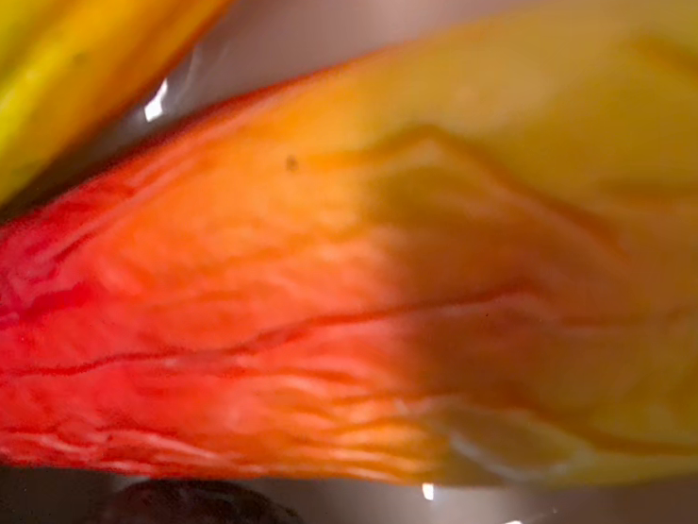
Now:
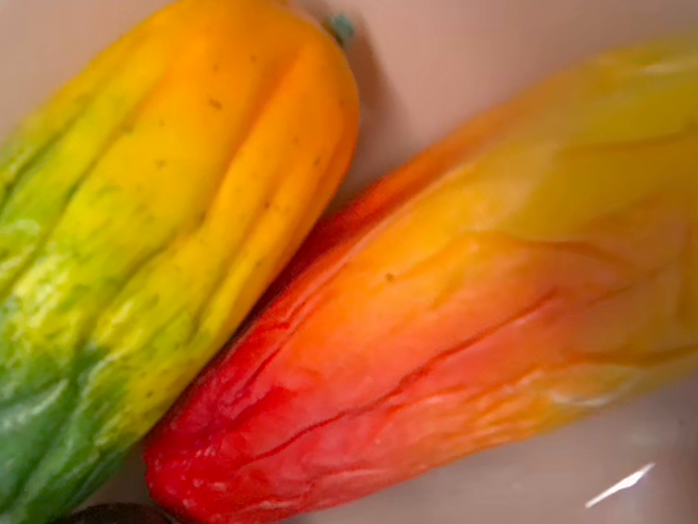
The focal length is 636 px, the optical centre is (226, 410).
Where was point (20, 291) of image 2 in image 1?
out of view
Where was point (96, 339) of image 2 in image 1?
out of view
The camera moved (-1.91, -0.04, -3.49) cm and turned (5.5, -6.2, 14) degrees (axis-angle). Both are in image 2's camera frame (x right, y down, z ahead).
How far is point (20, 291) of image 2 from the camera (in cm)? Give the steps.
Match in image 1: out of view, so can't triangulate
Depth by eye: about 9.4 cm
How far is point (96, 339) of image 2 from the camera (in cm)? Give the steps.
Match in image 1: out of view, so can't triangulate
Depth by eye: about 9.8 cm
